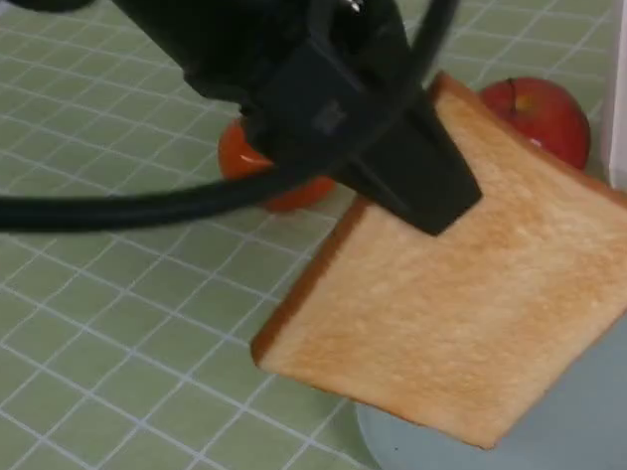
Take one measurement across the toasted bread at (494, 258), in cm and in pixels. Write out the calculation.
Actual span ≈ 10.8 cm
Edge pixels: (387, 410), (562, 162)
Span in pixels = √((562 − 387)² + (410 − 162)²) = 304 px
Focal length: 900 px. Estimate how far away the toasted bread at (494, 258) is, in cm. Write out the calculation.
Distance from the camera = focal length × actual span / span in pixels = 900 × 10.8 / 304 = 32.0 cm
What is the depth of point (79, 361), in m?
0.59
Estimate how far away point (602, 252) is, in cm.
30.1
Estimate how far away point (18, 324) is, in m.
0.63
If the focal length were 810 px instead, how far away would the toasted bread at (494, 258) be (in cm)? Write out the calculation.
Distance from the camera = focal length × actual span / span in pixels = 810 × 10.8 / 304 = 28.8 cm
